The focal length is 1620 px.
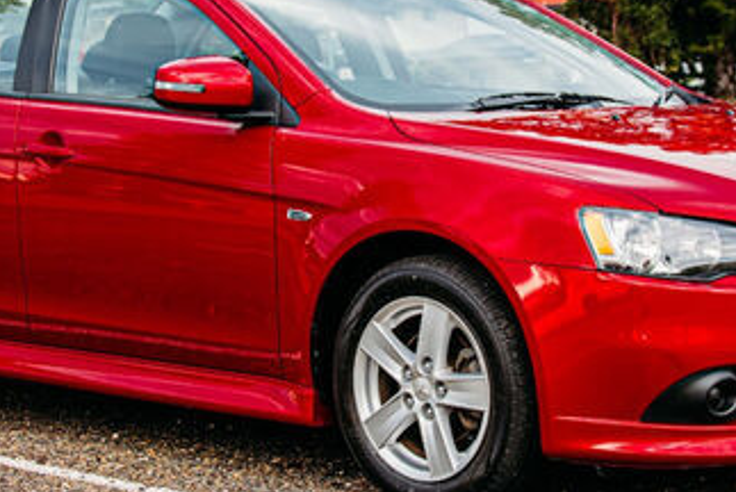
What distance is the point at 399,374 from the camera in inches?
183

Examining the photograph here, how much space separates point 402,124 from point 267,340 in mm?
803

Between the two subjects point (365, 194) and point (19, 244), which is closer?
point (365, 194)

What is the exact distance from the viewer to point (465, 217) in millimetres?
4412

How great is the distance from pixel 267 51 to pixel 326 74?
0.22m

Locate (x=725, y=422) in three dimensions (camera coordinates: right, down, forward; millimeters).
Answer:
(933, 460, 4238)

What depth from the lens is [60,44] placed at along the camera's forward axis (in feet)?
18.7

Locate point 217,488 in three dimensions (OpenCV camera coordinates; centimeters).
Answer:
(-46, 75, 501)

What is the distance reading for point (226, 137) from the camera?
16.5 feet

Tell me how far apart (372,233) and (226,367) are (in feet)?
2.61

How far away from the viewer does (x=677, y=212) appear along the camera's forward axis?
416cm

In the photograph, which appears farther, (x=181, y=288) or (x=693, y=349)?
(x=181, y=288)

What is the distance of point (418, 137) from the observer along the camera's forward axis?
4.64 meters

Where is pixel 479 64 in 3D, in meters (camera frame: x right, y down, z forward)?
(0.37, -0.60, 5.36)

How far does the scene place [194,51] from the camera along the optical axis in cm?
532

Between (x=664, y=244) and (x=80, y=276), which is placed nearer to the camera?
(x=664, y=244)

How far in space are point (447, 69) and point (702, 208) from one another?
4.41ft

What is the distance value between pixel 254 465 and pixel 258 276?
0.72 metres

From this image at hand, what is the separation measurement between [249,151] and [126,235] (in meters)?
0.59

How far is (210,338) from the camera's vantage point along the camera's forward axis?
5120 mm

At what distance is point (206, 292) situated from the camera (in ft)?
16.7
